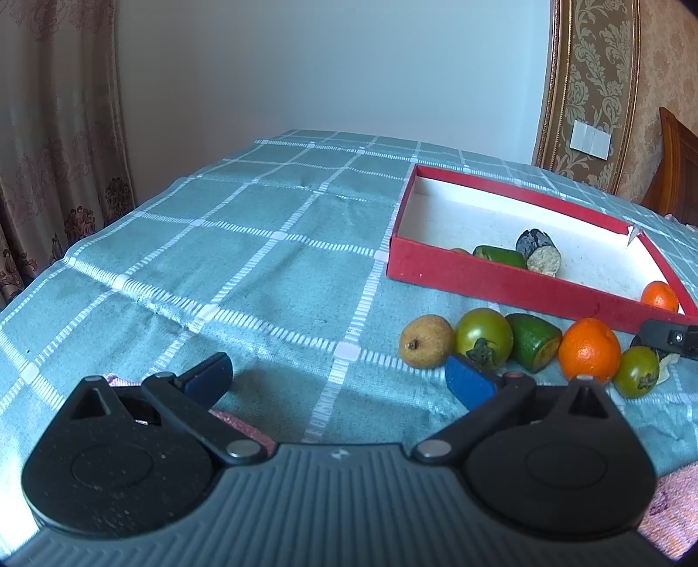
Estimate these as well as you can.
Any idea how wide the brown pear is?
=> 2.9 centimeters
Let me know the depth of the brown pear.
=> 15.8 centimeters
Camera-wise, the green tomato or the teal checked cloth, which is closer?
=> The green tomato
